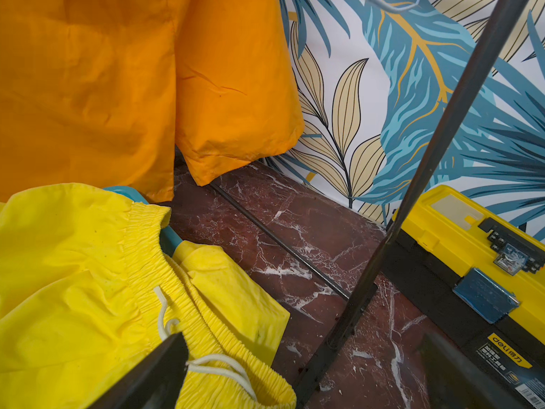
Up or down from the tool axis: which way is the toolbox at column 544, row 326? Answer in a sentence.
In the end effector's frame, the vertical direction toward the toolbox at column 544, row 326 is down.
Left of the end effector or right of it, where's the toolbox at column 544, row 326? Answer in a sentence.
Relative to the end effector, the toolbox at column 544, row 326 falls on the right.
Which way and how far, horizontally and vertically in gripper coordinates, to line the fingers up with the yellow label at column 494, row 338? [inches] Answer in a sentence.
In the gripper frame, pointing the fingers straight at the yellow label at column 494, row 338 calls for a shift of 11.9 in right and 9.8 in down.
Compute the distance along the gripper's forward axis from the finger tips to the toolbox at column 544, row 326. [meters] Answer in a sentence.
Along the tool axis, the toolbox at column 544, row 326 sits beyond the tool tip by 0.157 m.
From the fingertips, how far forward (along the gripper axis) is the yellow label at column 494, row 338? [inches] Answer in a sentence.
Measured along the approach axis, the fingertips are short of the yellow label at column 494, row 338 by 7.5 in.
